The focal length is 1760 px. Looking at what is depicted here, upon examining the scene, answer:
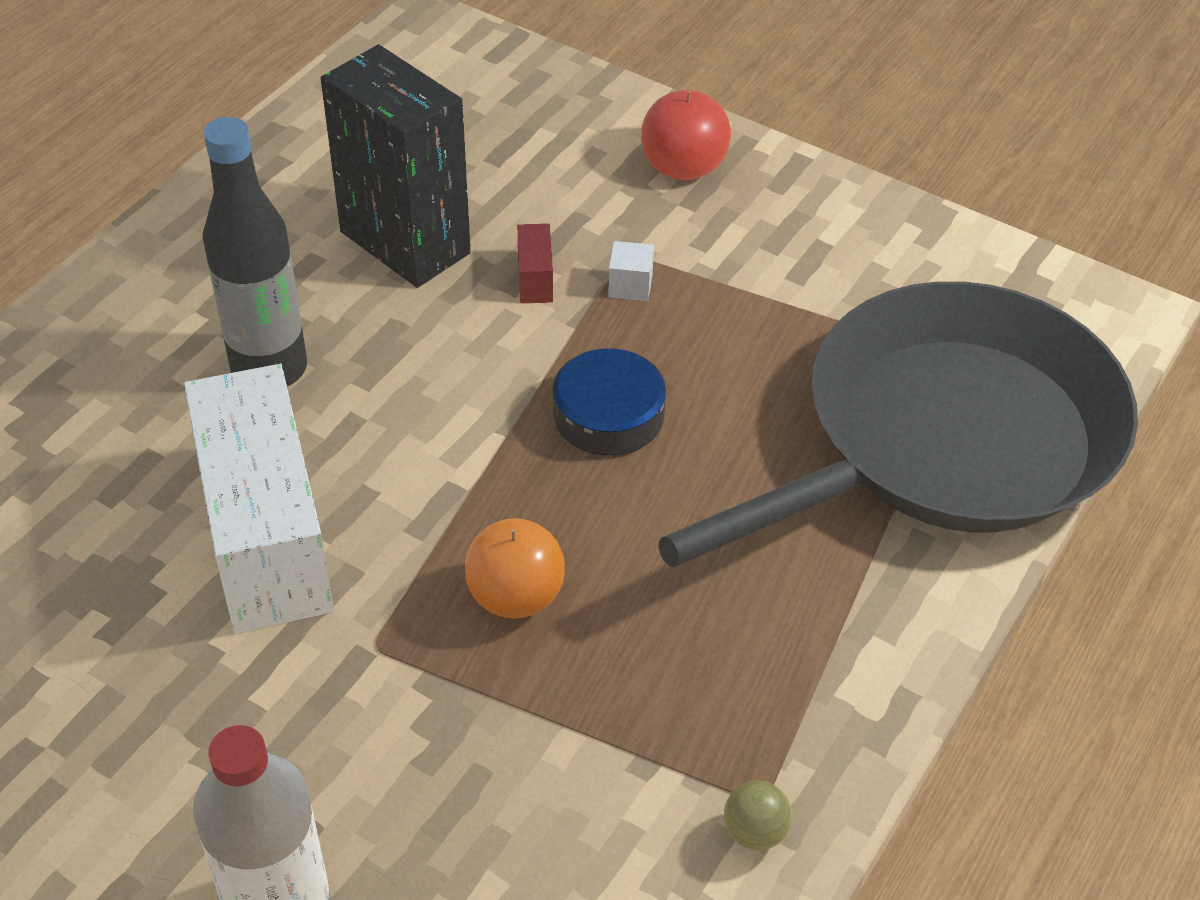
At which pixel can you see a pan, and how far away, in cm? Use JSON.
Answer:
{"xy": [953, 415], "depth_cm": 134.5}

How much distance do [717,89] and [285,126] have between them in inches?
56.92

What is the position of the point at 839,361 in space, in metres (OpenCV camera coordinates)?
(0.184, -0.068, 1.350)

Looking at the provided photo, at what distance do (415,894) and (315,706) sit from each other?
155 mm

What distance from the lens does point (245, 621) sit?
3.944 feet

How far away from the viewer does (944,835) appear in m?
2.01

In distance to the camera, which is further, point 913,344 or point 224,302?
point 913,344

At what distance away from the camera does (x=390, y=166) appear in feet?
4.44

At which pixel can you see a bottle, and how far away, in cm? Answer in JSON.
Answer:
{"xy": [250, 260], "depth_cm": 125.5}

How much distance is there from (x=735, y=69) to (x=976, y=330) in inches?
64.43

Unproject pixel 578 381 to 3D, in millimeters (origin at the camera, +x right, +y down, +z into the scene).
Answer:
(-16, -51, 1320)

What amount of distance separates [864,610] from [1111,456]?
0.22 meters

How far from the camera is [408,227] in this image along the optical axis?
138.8cm

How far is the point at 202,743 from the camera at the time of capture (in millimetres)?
1153

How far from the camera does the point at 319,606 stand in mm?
1213

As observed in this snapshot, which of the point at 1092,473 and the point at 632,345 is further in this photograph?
the point at 632,345

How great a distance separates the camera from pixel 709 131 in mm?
1479

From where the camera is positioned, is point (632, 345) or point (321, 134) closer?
point (632, 345)

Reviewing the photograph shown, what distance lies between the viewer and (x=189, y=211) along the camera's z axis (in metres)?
1.49
